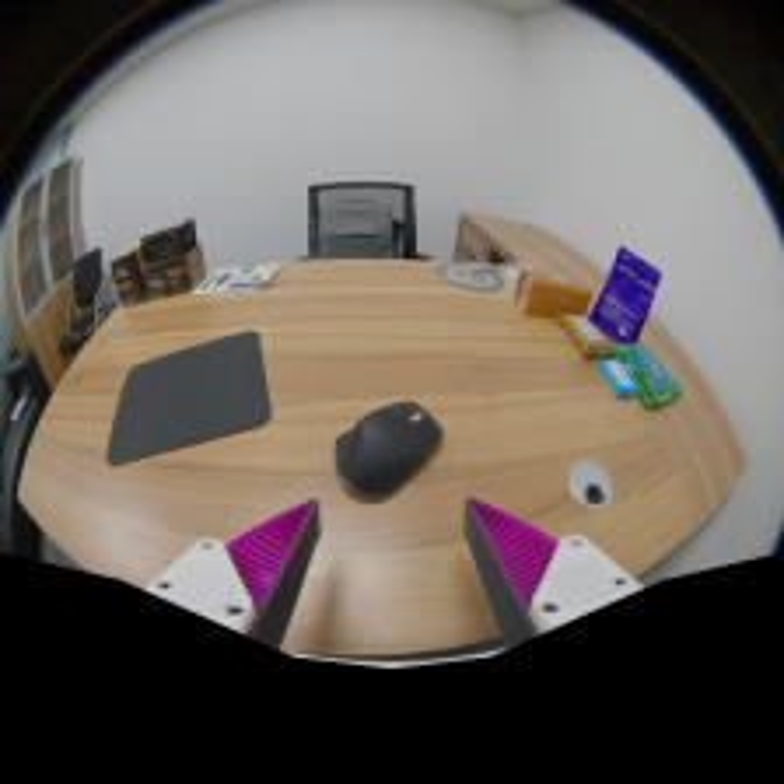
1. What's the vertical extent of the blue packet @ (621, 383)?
2.3 centimetres
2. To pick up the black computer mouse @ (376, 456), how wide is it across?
6.5 centimetres
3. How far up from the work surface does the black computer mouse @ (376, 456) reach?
5.0 centimetres
